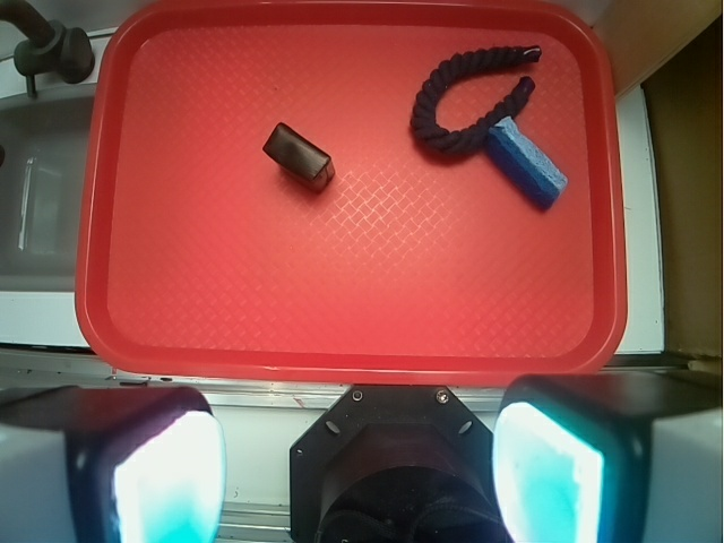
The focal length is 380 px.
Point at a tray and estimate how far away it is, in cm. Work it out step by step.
Location: (339, 351)
Endpoints: (85, 193), (620, 193)
Apparent size = 620 - 85 = 535 px
True size ≈ 41.0 cm
Distance = focal length * true size / apparent size = 380 * 41.0 / 535 = 29.1 cm
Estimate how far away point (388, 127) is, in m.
0.285
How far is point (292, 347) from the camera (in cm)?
28.1
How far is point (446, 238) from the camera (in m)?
0.278
